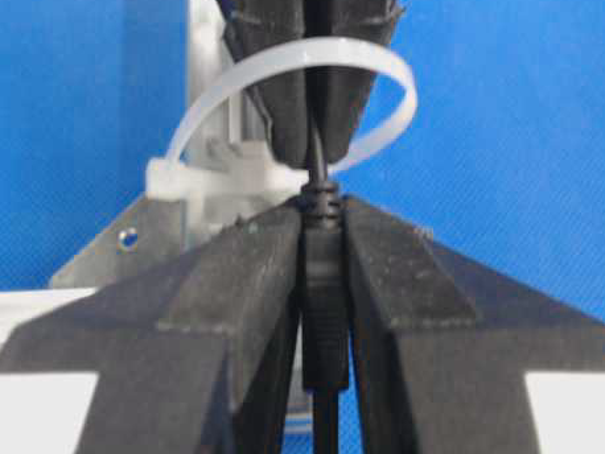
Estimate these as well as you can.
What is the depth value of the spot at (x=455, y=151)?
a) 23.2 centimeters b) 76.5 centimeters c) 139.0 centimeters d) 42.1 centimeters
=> a)
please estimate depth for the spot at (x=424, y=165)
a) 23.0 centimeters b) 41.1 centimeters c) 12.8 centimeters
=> a)
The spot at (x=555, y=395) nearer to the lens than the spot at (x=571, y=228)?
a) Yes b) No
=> a)
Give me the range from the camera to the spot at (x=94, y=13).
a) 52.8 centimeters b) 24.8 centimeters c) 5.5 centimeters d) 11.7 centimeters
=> b)
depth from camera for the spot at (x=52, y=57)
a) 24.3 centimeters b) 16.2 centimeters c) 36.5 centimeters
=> a)
